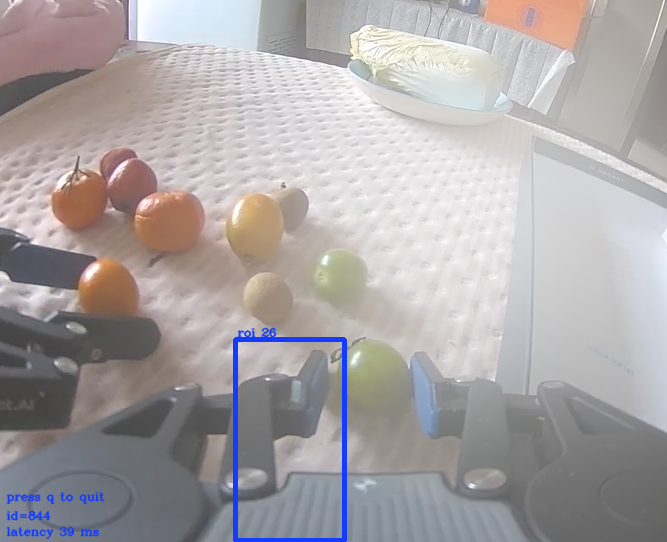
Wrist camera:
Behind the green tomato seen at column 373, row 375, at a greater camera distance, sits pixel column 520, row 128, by 0.31 meters.
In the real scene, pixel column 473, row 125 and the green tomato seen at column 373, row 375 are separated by 0.36 meters, point to point.
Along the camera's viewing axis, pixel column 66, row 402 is 0.10 meters out.
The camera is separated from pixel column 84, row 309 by 0.16 meters.
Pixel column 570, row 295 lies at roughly 0.22 meters from the camera.
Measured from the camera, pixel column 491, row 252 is 0.25 meters away.
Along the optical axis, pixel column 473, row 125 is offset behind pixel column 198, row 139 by 0.08 meters.
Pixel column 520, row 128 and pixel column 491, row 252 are 0.29 meters apart.
